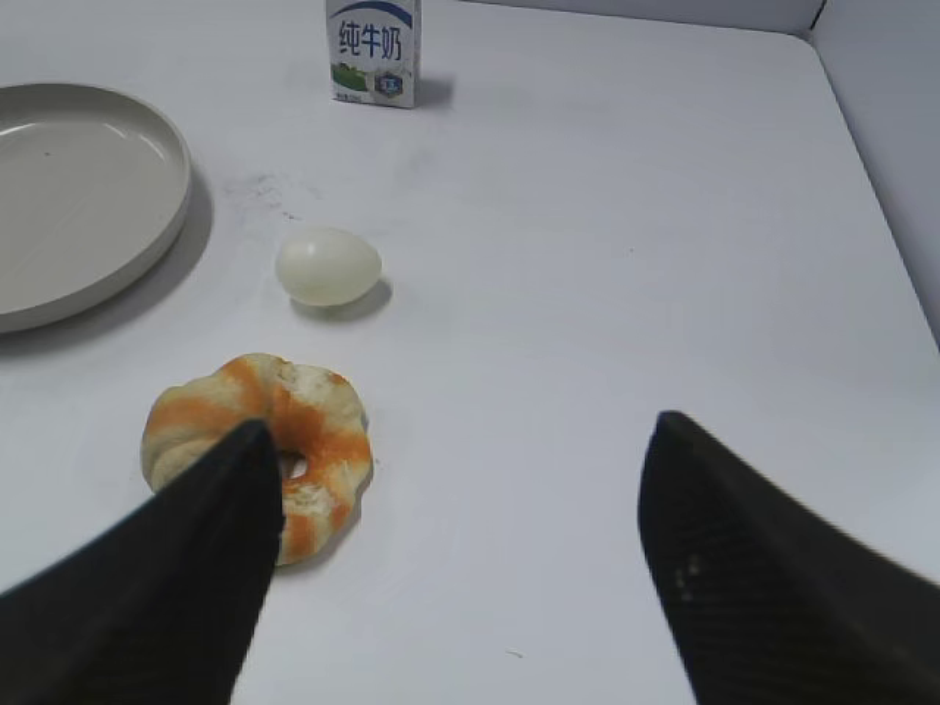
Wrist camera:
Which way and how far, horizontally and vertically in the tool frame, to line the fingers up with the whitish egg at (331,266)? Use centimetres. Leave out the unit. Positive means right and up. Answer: -6.9, -6.0
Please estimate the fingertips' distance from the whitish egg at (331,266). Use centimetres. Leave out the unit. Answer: 28.9
